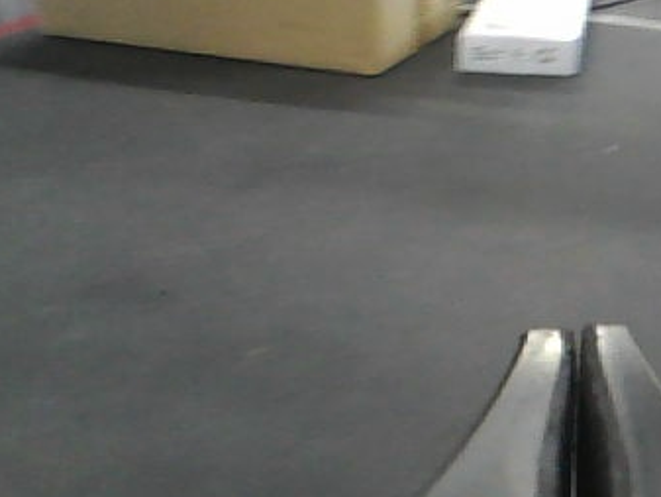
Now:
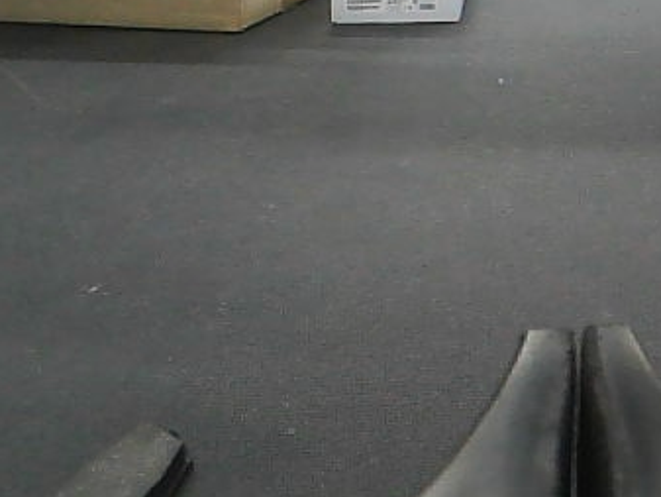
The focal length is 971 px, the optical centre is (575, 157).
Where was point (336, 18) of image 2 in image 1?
[462, 67]
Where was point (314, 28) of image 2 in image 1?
[442, 75]
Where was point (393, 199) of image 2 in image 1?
[508, 278]
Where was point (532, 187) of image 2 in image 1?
[632, 276]
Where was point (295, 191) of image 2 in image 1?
[423, 262]
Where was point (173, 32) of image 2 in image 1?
[316, 71]
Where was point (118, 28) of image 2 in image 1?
[268, 63]
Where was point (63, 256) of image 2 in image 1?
[231, 314]
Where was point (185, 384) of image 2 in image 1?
[334, 456]
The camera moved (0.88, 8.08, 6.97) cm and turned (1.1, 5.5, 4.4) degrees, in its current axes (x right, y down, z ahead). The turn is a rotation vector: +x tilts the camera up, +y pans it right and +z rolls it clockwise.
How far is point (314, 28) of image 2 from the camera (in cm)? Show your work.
Match in image 1: (442, 75)
Lens distortion: small
Corrected for the turn = (442, 75) rotated by (-1.1, -5.5, -4.4) degrees = (340, 107)
Disparity in y = 107 - 28 = 79 px
Pixels from centre = 107 - 157 = -50 px
Depth = (focal length × move down - pixels from centre × move ahead) / disparity = (971 × 8.08 - (-50) × 6.97) / 79 = (7845.68 - (-348.5)) / 79 = 8194.18 / 79 = 103.7 cm
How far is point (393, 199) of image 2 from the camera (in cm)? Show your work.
Match in image 1: (508, 278)
Lens distortion: small
Corrected for the turn = (508, 278) rotated by (-1.1, -5.5, -4.4) degrees = (424, 307)
Disparity in y = 307 - 199 = 108 px
Pixels from centre = 307 - 157 = 150 px
Depth = (focal length × move down - pixels from centre × move ahead) / disparity = (971 × 8.08 - 150 × 6.97) / 108 = (7845.68 - 1045.5) / 108 = 6800.18 / 108 = 63.0 cm
